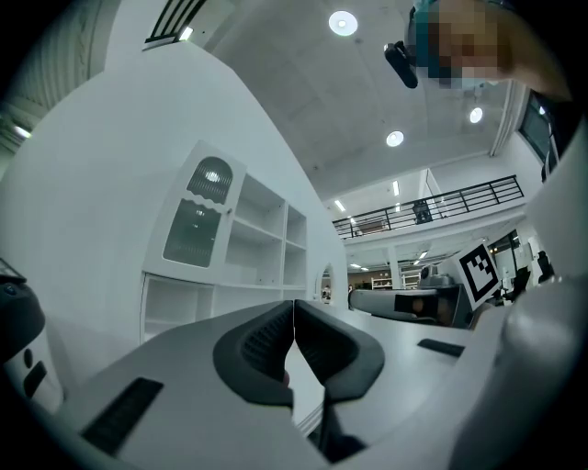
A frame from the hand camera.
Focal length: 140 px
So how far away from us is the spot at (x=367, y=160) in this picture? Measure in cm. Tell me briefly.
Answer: Measured from the camera, the spot at (x=367, y=160) is 476.8 cm away.
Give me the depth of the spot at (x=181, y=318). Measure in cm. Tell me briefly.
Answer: The estimated depth of the spot at (x=181, y=318) from the camera is 52.7 cm.
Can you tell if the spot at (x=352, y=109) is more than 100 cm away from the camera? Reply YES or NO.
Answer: YES.
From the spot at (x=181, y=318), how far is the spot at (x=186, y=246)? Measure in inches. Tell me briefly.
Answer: The straight-line distance between the spot at (x=181, y=318) and the spot at (x=186, y=246) is 16.3 in.
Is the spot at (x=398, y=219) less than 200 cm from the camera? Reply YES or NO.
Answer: NO.
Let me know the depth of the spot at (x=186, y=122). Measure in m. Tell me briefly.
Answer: The distance from the camera to the spot at (x=186, y=122) is 0.702 m.
